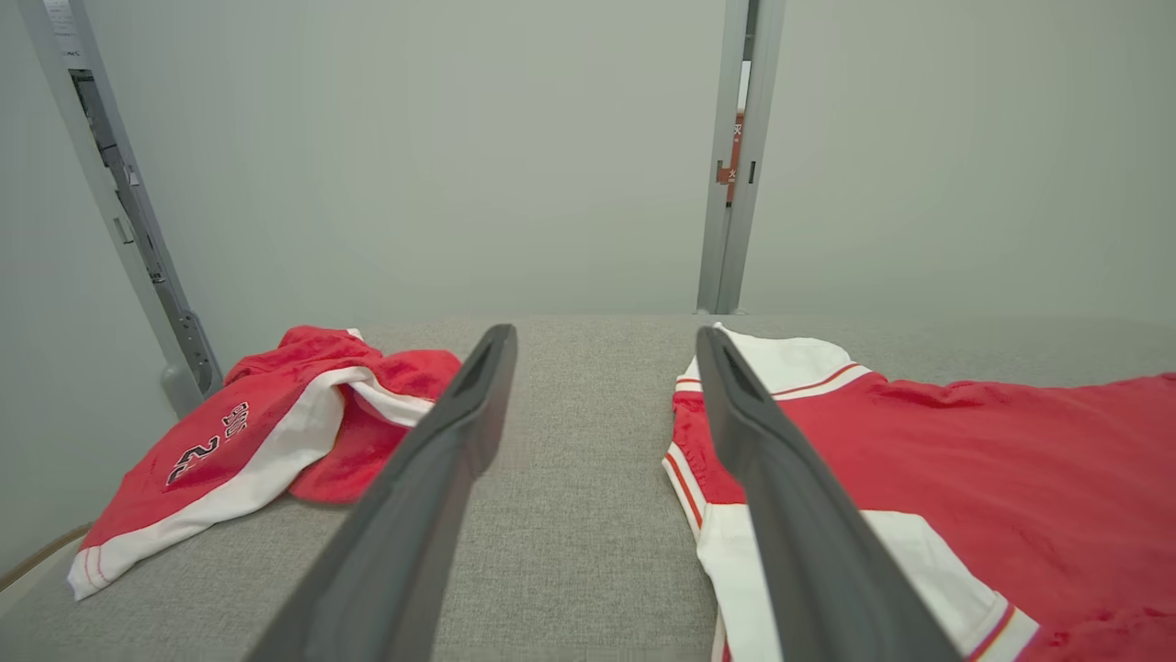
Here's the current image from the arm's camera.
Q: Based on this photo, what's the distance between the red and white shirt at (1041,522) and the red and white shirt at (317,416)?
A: That's roughly 16.3 in.
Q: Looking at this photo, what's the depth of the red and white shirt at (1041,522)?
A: 9.3 in, roughly.
